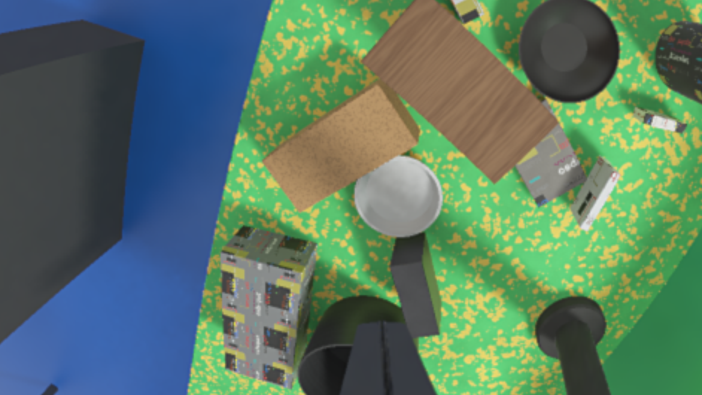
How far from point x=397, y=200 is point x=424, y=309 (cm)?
11.8 centimeters
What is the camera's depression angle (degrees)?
63°
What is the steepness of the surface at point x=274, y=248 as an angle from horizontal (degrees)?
90°
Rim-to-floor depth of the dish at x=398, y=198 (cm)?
1.4 centimeters
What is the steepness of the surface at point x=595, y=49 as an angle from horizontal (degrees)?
33°
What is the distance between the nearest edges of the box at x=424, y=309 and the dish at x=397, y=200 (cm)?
0.7 centimeters
